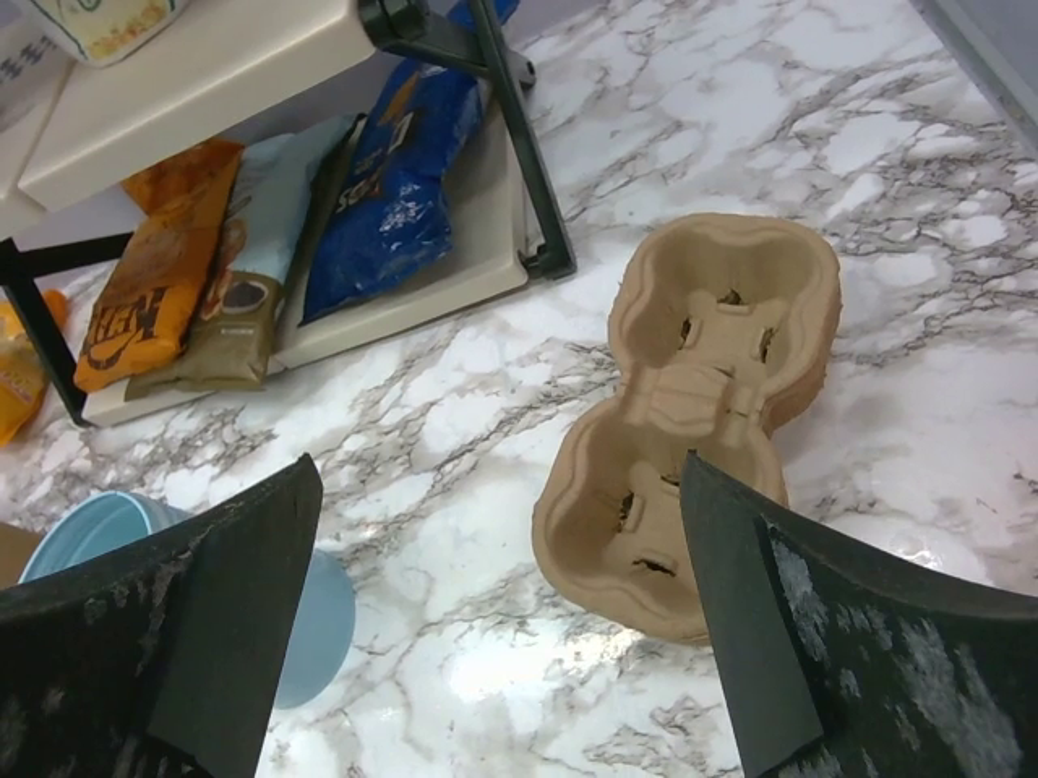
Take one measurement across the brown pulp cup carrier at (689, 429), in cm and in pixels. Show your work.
True span: about 21.4 cm
Edge pixels: (616, 622), (770, 217)
Apparent span = sqrt((770 - 616)^2 + (622 - 217)^2) = 433 px
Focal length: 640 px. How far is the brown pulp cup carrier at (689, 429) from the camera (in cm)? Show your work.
Depth = focal length * true span / apparent span = 640 * 21.4 / 433 = 31.6 cm
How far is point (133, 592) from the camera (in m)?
0.079
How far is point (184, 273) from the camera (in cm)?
55.3
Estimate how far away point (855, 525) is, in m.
0.328
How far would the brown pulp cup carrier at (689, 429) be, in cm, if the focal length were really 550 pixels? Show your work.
Depth = focal length * true span / apparent span = 550 * 21.4 / 433 = 27.2 cm
